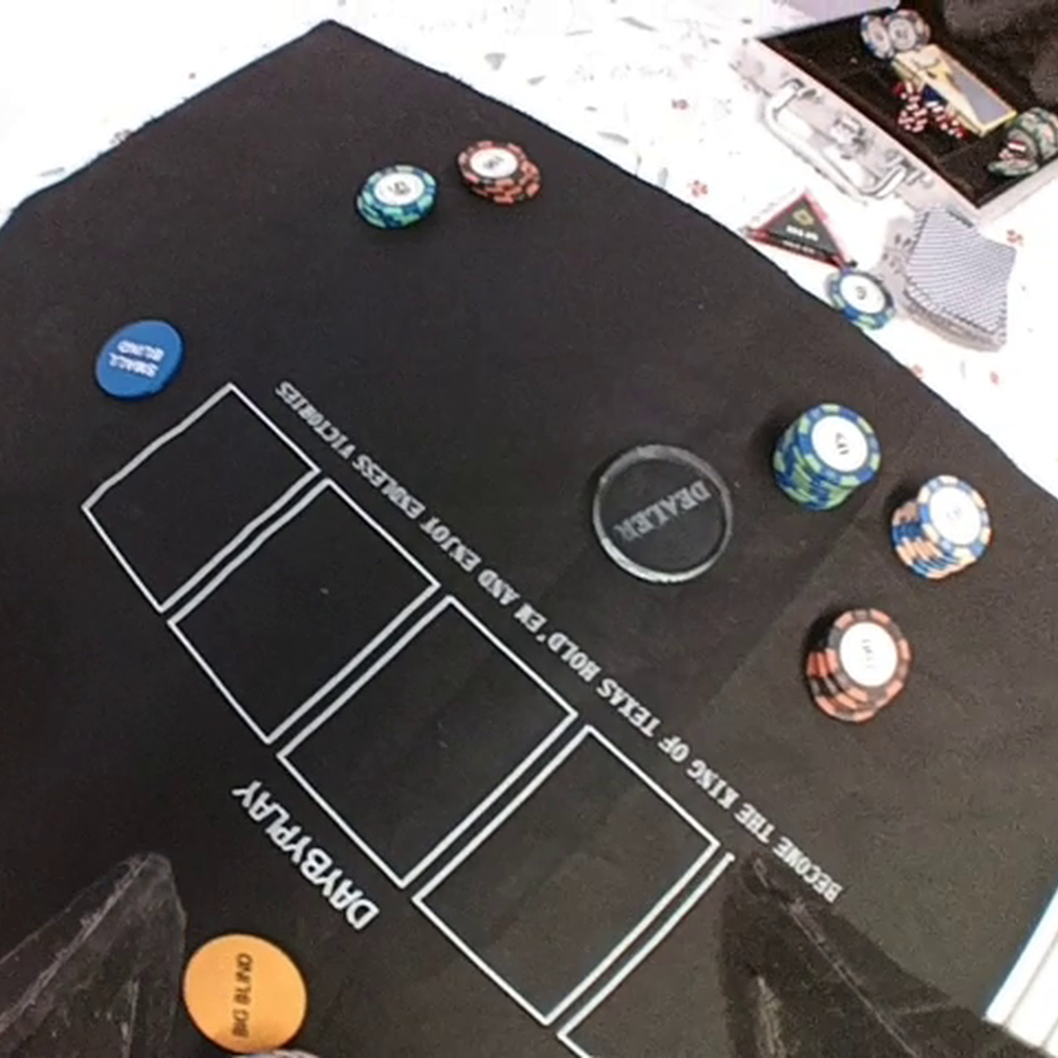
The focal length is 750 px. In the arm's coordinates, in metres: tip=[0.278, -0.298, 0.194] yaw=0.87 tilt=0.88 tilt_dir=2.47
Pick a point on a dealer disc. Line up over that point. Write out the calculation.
Dealer disc: at (660, 497)
Going straight down, the gripper lands at: (470, 868)
Gap right in the image ≈ 0.084 m
Gap up in the image ≈ 0.149 m
Image right, in the arm's axes = (cos(yaw), sin(yaw)) = (cos(0.87), sin(0.87)) = (0.645, 0.764)
Image up, in the arm's axes = (-sin(yaw), cos(yaw)) = (-0.764, 0.645)
Move = gap right × image right + gap up × image up = 0.084 × (0.645, 0.764) + 0.149 × (-0.764, 0.645) = (-0.060, 0.160) m
New position = tip + move = (0.278, -0.298) + (-0.060, 0.160) = (0.218, -0.138) m
Distance to move = √((-0.060)² + 0.160²) = 0.171 m
Lined up before moving (within 0.02 m)? 0.171 ≥ 0.02, so no
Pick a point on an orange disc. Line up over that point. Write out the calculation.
Orange disc: at (243, 990)
Going straight down, the gripper lands at: (470, 868)
Gap right in the image ≈ -0.087 m
Gap up in the image ≈ -0.052 m
Image right, in the arm's axes = (cos(yaw), sin(yaw)) = (cos(0.87), sin(0.87)) = (0.645, 0.764)
Image up, in the arm's axes = (-sin(yaw), cos(yaw)) = (-0.764, 0.645)
Move = gap right × image right + gap up × image up = -0.087 × (0.645, 0.764) + (-0.052) × (-0.764, 0.645) = (-0.016, -0.100) m
New position = tip + move = (0.278, -0.298) + (-0.016, -0.100) = (0.262, -0.398) m
Distance to move = √((-0.016)² + (-0.100)²) = 0.101 m
Lined up before moving (within 0.02 m)? 0.101 ≥ 0.02, so no
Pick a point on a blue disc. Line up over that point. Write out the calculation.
Blue disc: at (139, 358)
Going straight down, the gripper lands at: (470, 868)
Gap right in the image ≈ -0.168 m
Gap up in the image ≈ 0.239 m
Image right, in the arm's axes = (cos(yaw), sin(yaw)) = (cos(0.87), sin(0.87)) = (0.645, 0.764)
Image up, in the arm's axes = (-sin(yaw), cos(yaw)) = (-0.764, 0.645)
Move = gap right × image right + gap up × image up = -0.168 × (0.645, 0.764) + 0.239 × (-0.764, 0.645) = (-0.291, 0.026) m
New position = tip + move = (0.278, -0.298) + (-0.291, 0.026) = (-0.013, -0.272) m
Distance to move = √((-0.291)² + 0.026²) = 0.292 m
Lined up before moving (within 0.02 m)? 0.292 ≥ 0.02, so no
